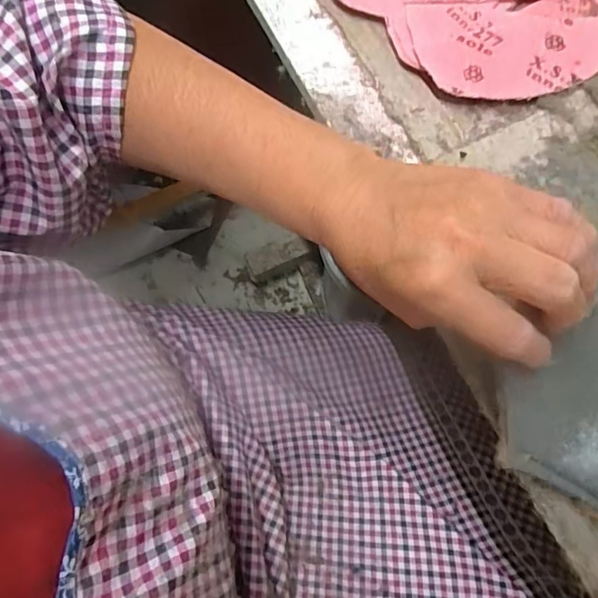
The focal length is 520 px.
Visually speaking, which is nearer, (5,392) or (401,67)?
(5,392)

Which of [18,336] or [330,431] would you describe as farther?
[330,431]

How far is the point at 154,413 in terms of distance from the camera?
27.2cm

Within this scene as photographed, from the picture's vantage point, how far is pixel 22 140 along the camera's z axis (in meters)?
0.25

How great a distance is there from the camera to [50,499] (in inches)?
8.76

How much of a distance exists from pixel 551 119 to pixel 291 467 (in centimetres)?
35.7

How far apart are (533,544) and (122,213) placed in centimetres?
78.8

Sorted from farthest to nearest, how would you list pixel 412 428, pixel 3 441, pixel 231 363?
pixel 412 428 > pixel 231 363 > pixel 3 441

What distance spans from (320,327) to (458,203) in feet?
1.12

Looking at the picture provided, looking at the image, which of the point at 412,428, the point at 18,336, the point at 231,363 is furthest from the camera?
the point at 412,428

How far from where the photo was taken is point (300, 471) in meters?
0.48

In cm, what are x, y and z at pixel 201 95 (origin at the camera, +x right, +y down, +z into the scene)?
(-5.2, -10.9, 27.0)

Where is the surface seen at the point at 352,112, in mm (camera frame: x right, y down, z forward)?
(39, -136, 367)

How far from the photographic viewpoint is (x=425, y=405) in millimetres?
540

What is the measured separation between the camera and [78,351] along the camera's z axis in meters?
0.27

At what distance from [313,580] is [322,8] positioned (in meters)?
0.47

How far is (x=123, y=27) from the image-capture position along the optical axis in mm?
263

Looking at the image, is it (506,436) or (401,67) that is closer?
(506,436)

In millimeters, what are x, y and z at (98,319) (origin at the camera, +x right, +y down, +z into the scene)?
(-113, 11, 291)

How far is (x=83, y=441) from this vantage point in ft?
0.75

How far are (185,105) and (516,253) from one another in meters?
0.18

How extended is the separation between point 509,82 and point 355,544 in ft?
1.28

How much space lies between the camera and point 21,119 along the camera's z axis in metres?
0.24
